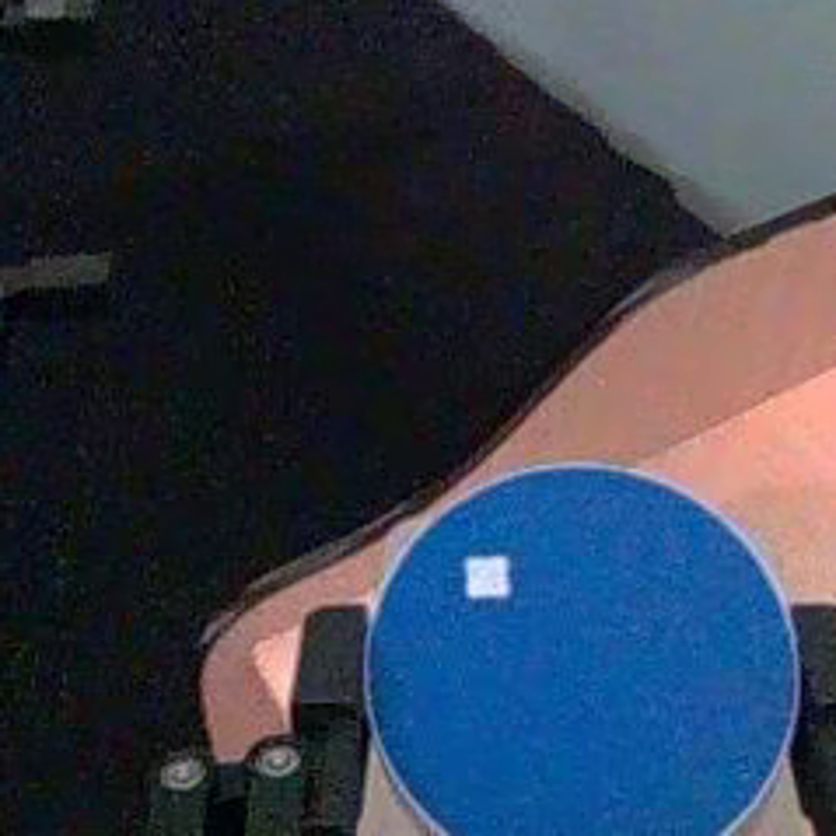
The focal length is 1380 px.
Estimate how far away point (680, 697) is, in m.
0.144
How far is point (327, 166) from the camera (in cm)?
54.5
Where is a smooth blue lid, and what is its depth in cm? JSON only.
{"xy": [582, 641], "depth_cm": 14.7}
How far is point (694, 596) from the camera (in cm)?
15.0
